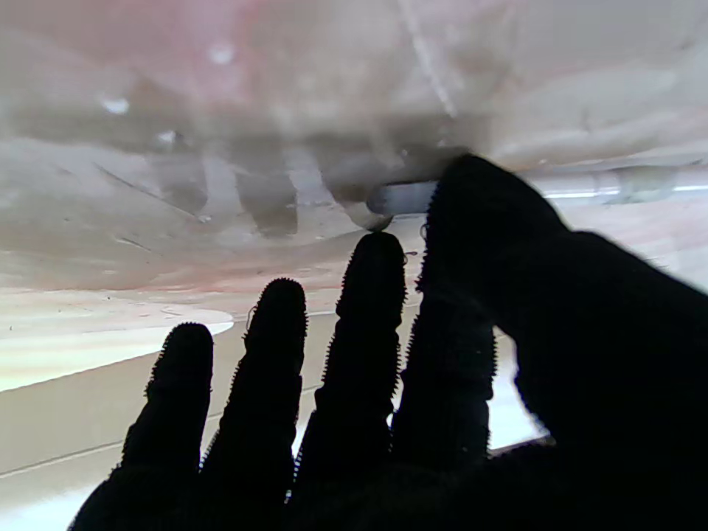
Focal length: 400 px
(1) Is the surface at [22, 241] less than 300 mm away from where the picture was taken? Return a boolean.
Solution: True
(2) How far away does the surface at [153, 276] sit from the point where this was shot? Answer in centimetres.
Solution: Maybe 16.4 cm.
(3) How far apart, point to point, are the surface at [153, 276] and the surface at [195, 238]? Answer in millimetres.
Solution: 53 mm
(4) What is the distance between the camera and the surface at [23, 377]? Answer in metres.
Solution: I'd estimate 0.305 m.
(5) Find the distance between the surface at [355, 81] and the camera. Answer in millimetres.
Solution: 59 mm.
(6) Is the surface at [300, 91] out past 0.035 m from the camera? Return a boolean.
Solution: True
